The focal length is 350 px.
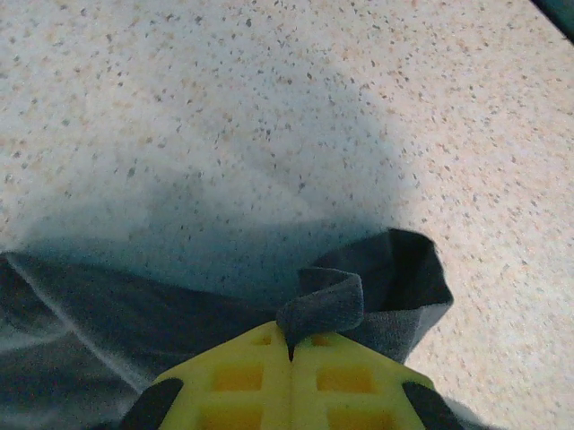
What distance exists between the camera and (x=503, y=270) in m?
0.26

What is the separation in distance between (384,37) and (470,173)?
112 mm

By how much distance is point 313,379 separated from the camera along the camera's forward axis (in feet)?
0.21

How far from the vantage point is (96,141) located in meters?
0.18

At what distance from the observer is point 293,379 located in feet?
0.21

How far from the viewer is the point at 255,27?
195 millimetres

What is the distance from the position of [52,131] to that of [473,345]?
30.5 cm

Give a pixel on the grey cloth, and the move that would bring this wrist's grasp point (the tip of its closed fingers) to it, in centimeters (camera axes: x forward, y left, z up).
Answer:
(324, 302), offset (-0.8, -0.8, 1.3)

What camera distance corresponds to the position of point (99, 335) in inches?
6.56

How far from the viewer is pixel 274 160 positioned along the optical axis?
0.671ft

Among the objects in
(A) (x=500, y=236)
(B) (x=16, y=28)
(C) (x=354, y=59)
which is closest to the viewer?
(B) (x=16, y=28)

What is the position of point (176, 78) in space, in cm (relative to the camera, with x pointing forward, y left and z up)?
(18.5, 5.9, 7.3)

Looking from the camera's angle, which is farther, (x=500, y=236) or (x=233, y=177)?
(x=500, y=236)

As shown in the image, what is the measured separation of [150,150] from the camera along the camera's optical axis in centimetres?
18.4

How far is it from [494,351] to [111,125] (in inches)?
12.08

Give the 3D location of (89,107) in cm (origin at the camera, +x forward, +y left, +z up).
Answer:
(17.4, 10.0, 5.4)

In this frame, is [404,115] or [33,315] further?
[404,115]

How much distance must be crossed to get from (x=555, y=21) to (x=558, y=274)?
196 millimetres
